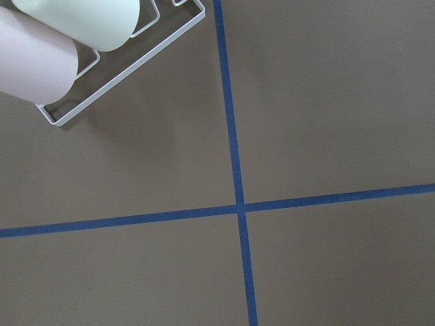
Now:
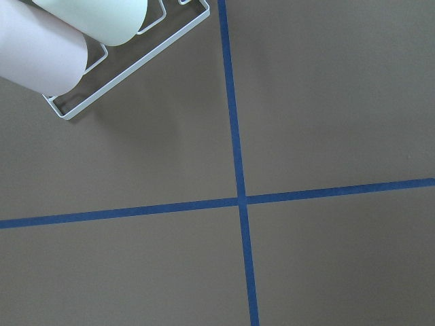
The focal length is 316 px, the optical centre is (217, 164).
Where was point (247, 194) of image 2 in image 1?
[245, 201]
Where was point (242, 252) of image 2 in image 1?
[241, 261]
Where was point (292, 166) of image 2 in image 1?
[292, 172]
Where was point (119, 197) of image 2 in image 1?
[114, 205]
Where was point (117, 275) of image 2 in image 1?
[113, 286]
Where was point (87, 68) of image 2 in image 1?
[78, 73]
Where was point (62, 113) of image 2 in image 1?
[54, 120]
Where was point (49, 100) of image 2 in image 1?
[40, 107]
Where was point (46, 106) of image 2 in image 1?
[37, 112]
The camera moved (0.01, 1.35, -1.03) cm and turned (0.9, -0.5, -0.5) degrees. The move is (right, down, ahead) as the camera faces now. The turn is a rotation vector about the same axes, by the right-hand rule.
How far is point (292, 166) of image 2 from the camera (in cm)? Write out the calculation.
Match in image 1: (292, 172)
Lens distortion: small
Without the rotation = (292, 172) rotated by (-0.9, 0.5, 0.5) degrees = (295, 178)
Disparity in y = 178 − 166 = 12 px
Pixels from centre = 178 − 164 = 14 px
Depth = (focal length × move down − pixels from centre × move ahead) ÷ disparity = (316 × 1.35 − 14 × (-1.03)) ÷ 12 = (426.6 − (-14.42)) ÷ 12 = 441.02 ÷ 12 = 36.8 cm
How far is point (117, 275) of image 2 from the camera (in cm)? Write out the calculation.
Match in image 1: (113, 286)
Lens distortion: small
Without the rotation = (113, 286) rotated by (-0.9, 0.5, 0.5) degrees = (114, 290)
Disparity in y = 290 − 275 = 15 px
Pixels from centre = 290 − 164 = 126 px
Depth = (focal length × move down − pixels from centre × move ahead) ÷ disparity = (316 × 1.35 − 126 × (-1.03)) ÷ 15 = (426.6 − (-129.78)) ÷ 15 = 556.38 ÷ 15 = 37.1 cm
